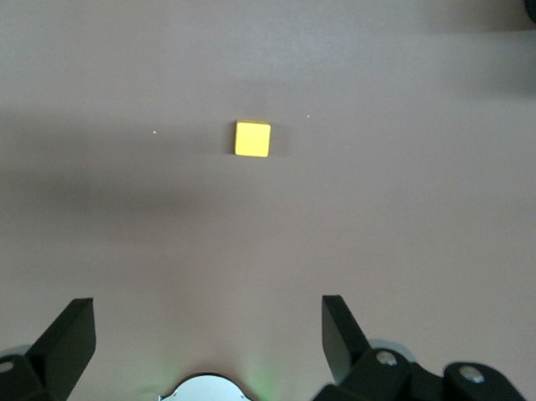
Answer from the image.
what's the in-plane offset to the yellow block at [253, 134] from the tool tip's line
Right: 1.7 inches / up: 2.1 inches.

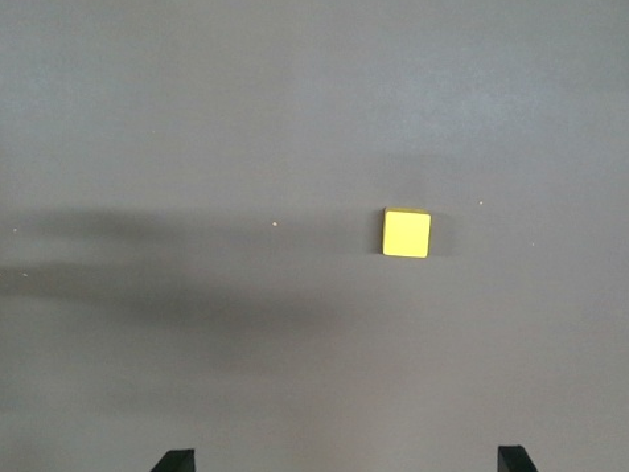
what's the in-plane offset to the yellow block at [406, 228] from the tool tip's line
Right: 1.7 inches / up: 2.3 inches.

